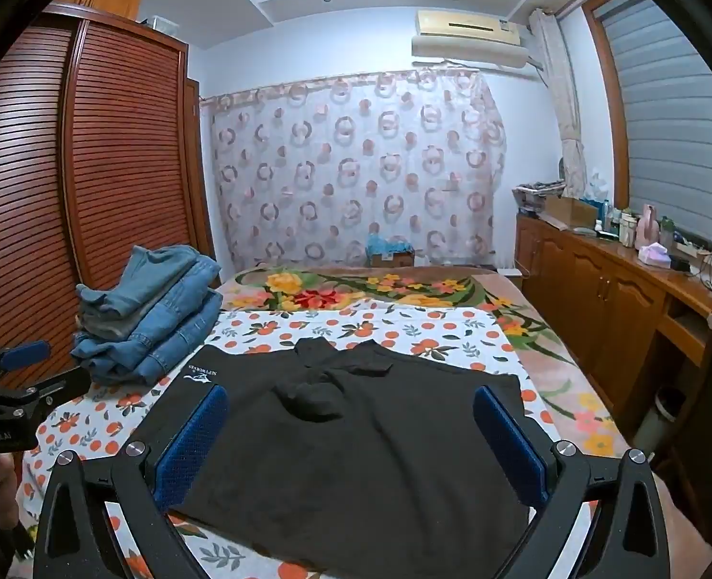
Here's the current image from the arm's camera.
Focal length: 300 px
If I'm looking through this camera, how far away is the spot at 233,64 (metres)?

about 1.82 m

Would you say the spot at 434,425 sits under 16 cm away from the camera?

nope

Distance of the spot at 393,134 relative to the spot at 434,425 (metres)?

about 2.06 m

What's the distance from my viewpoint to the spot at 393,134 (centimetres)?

about 191 cm

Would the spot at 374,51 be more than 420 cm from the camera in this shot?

nope

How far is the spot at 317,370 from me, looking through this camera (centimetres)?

about 34 cm

